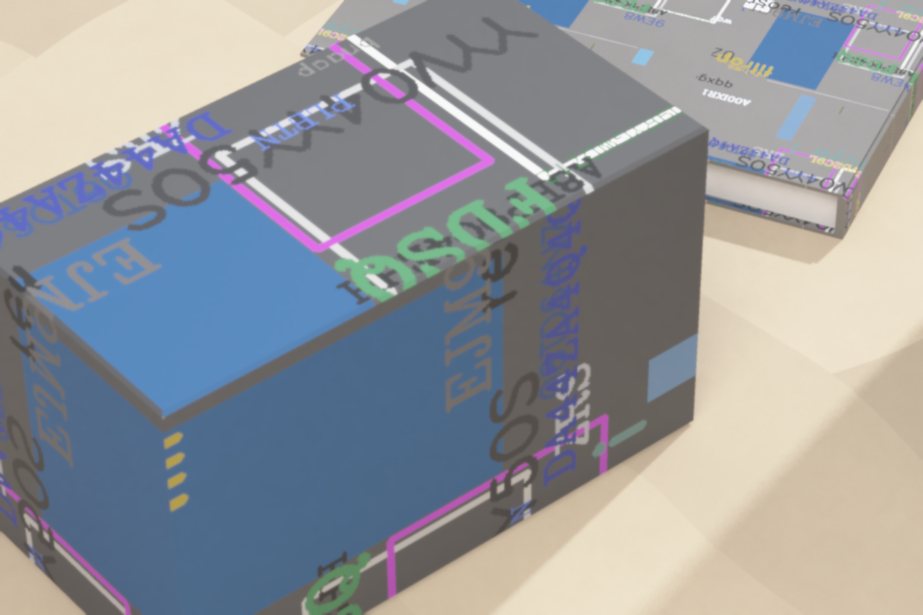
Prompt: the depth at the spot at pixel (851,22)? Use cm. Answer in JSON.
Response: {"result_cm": 74.3}

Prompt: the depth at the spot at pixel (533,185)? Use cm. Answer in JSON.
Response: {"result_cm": 59.2}

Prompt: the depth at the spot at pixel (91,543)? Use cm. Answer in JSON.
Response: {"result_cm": 59.5}

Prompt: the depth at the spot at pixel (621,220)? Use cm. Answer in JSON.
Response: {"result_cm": 60.2}

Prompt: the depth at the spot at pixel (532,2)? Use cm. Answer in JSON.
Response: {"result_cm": 75.0}

